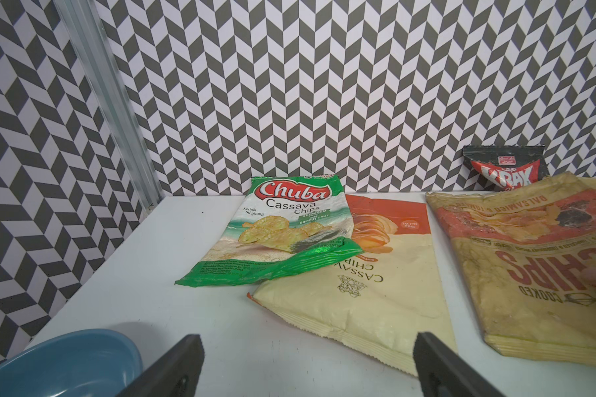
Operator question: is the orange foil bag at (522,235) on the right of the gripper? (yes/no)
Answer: yes
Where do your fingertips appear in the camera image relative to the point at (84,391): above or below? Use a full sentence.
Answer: The fingertips appear above the point at (84,391) in the camera image.
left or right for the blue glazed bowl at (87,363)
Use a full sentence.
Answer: Measured against the claw, the blue glazed bowl at (87,363) lies left.
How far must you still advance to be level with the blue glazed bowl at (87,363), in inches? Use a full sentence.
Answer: In the pointing direction, the distance still to close between the jaws and the blue glazed bowl at (87,363) is 2.4 in.
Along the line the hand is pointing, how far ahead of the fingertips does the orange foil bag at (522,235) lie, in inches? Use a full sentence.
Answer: Along the gripper's pointing direction, the orange foil bag at (522,235) lies ahead of the fingertips by 8.6 in.
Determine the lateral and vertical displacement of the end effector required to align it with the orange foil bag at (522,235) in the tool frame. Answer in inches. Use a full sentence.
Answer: In gripper coordinates, pointing the fingers straight at the orange foil bag at (522,235) calls for a shift of 13.8 in right and 3.9 in down.
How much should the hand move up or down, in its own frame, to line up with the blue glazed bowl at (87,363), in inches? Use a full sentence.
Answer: In gripper coordinates, the vertical correction needed to align with the blue glazed bowl at (87,363) is 5.1 in down.
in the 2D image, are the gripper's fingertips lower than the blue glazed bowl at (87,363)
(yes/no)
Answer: No.
